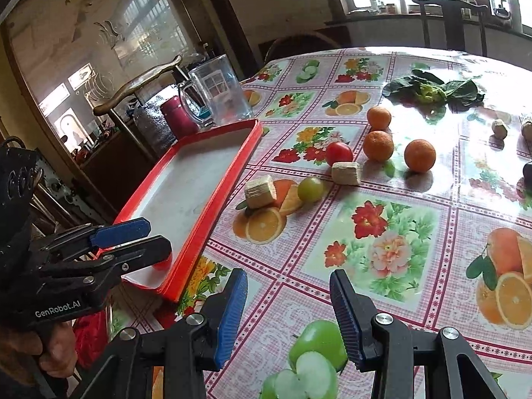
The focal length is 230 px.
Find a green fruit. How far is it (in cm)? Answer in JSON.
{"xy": [311, 189], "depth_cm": 22.7}
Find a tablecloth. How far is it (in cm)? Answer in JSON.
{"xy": [394, 219], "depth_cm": 19.4}
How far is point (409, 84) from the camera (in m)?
0.316
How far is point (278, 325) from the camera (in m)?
0.166
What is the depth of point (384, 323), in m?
0.072
